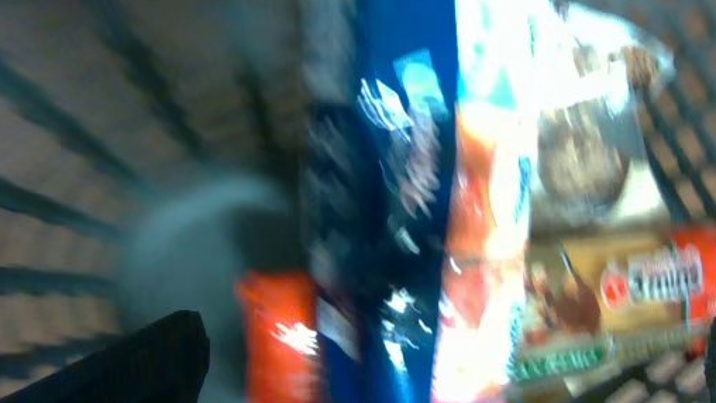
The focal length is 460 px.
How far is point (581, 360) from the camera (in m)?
0.23
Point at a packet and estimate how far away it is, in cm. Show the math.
Pixel: (629, 290)
Opposite edges: (615, 234), (629, 364)
Apparent size = √((629 − 615)² + (364 − 234)²) = 131 px
Real size ≈ 7.0 cm
Distance from the camera = focal length × real size ÷ apparent size = 460 × 7.0 ÷ 131 = 24.6 cm
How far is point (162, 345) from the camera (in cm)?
7.9
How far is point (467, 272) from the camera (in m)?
0.15
